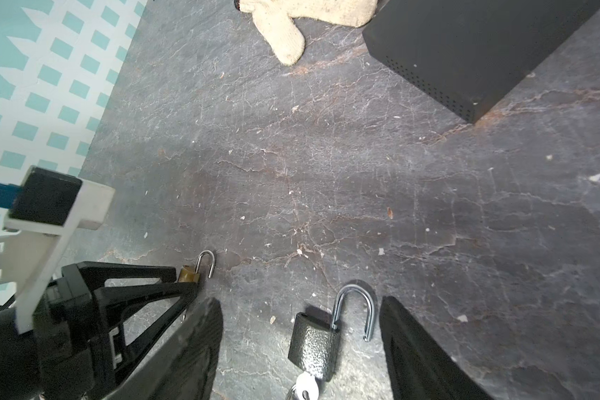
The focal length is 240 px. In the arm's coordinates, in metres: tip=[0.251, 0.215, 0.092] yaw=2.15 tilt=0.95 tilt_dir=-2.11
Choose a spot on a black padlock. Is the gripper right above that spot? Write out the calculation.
Black padlock: pixel (314, 343)
Going straight down, the gripper lands at: (358, 297)
Offset right in the picture ≈ -0.031 m
Offset up in the picture ≈ -0.027 m
Picture right, in the arm's axes = (cos(yaw), sin(yaw)) = (cos(2.15), sin(2.15)) = (-0.547, 0.837)
Picture up, in the arm's axes = (-sin(yaw), cos(yaw)) = (-0.837, -0.547)
Move = offset right * picture right + offset up * picture up = -0.031 * (-0.547, 0.837) + (-0.027) * (-0.837, -0.547) = (0.040, -0.011) m
New position = tip + move = (0.251, 0.215) + (0.040, -0.011) = (0.291, 0.204) m
Length of the move = sqrt(0.040^2 + (-0.011)^2) = 0.041 m
Lined up (within 0.02 m)? 0.041 >= 0.02, so no
